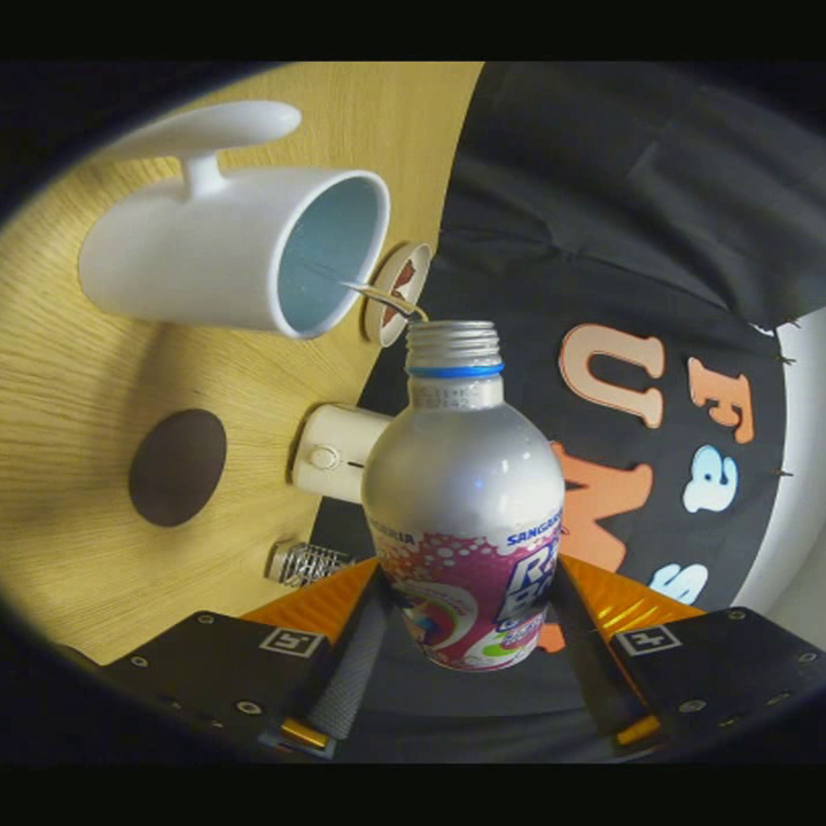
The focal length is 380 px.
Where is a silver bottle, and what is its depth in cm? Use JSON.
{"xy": [464, 474], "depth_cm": 9.6}
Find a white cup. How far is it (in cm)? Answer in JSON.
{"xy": [224, 250], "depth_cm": 8.7}
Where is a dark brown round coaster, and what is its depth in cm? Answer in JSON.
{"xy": [182, 449], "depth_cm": 20.2}
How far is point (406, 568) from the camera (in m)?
0.108
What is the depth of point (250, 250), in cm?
8.8
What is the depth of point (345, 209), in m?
0.130
